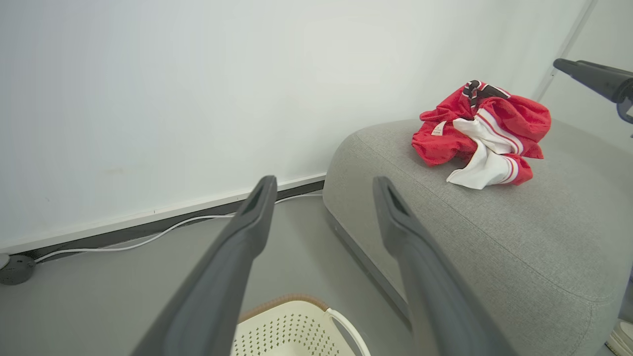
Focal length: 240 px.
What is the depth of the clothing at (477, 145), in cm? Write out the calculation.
True size: about 16.9 cm
Opposite edges: (463, 185), (499, 88)
Size in the image = sqrt((499 - 463)^2 + (185 - 88)^2) = 103 px
Distance = focal length * true size / size in the image = 240 * 16.9 / 103 = 39.4 cm
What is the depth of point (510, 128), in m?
0.377
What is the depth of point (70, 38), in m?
0.325
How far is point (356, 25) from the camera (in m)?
0.565
